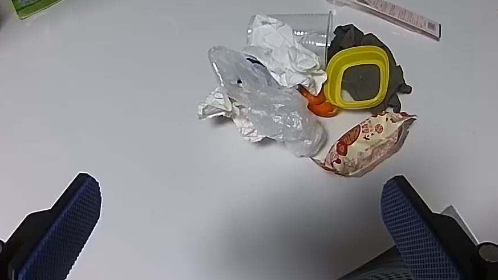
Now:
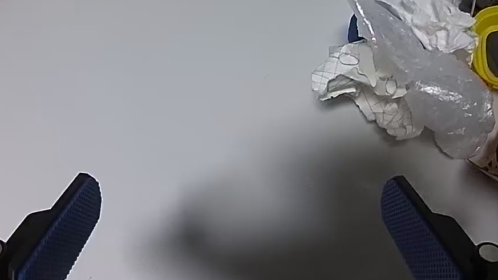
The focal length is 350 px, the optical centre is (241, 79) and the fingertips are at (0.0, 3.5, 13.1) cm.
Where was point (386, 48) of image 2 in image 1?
[236, 88]
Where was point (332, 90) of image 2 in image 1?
[208, 114]
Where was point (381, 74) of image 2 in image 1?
[237, 103]
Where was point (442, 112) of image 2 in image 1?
[266, 125]
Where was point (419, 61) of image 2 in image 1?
[261, 94]
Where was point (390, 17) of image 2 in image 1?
[250, 66]
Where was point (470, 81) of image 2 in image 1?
[288, 106]
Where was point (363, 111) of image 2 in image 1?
[237, 126]
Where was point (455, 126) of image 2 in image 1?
[276, 134]
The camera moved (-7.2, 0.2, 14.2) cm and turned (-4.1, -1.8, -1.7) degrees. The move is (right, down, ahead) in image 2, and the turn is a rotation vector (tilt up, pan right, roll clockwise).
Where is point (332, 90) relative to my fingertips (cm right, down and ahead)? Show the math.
In image 1: (208, 114)
Lens distortion: small
Corrected for the turn = (208, 114) rotated by (4.1, 1.8, 1.7) degrees = (219, 88)
Disparity in x = 219 - 332 = -113 px
Pixels from centre = 219 - 241 = -22 px
Depth = (focal length * move right - pixels from centre * move ahead) / disparity = (350 * (-7.2) - (-22) * 14.2) / (-113) = (-2520 - (-312.4)) / (-113) = -2207.6 / (-113) = 19.5 cm
Right of the camera = (x - centre x) * depth / focal length = (332 - 241) * 19.5 / 350 = 5.1 cm
Down from the camera = (y - centre y) * depth / focal length = (90 - 79) * 19.5 / 350 = 0.6 cm
From the fingertips = (right, down, depth) - fingertips = (5.1, 0.6, 19.5) - (0.0, 3.5, 13.1) = (5.1, -2.9, 6.4) cm
Between the fingers? no
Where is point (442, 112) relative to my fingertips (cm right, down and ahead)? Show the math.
In image 1: (266, 125)
Lens distortion: too large to triangulate
Depth by eye ~ 15.8 cm
Right of the camera ~ 10.3 cm
Down from the camera ~ 1.7 cm
From the fingertips = (right, down, depth) - fingertips = (10.3, 1.7, 15.8) - (0.0, 3.5, 13.1) = (10.3, -1.8, 2.7) cm
Between the fingers? no
